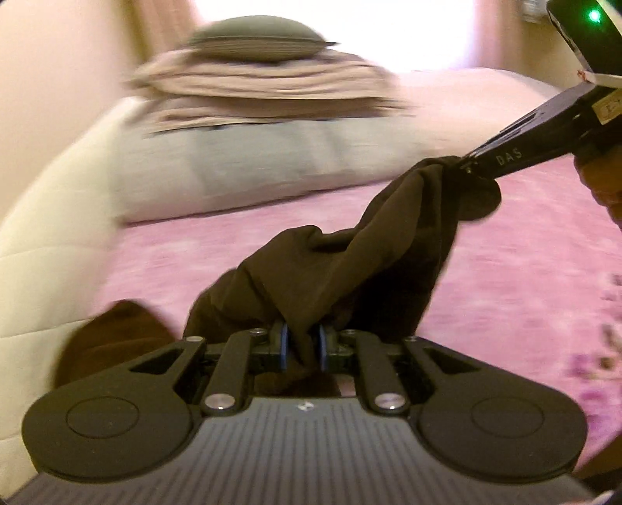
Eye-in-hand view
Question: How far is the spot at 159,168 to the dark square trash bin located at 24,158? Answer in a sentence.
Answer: No dark square trash bin in view, so I can't say.

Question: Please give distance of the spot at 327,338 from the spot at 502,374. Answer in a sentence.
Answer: Between the spot at 327,338 and the spot at 502,374, the distance is 2.5 inches.

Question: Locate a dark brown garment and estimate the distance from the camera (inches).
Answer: 350,272, 5.0 inches

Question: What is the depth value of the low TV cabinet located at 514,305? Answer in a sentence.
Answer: I can't tell, because I don't see any low TV cabinet.

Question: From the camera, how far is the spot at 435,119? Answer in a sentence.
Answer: The spot at 435,119 lies at roughly 27.1 inches from the camera.

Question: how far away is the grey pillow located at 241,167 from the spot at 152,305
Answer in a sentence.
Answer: The segment joining the spot at 152,305 and the grey pillow located at 241,167 has a length of 14.2 inches.

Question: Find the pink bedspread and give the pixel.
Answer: 194,264

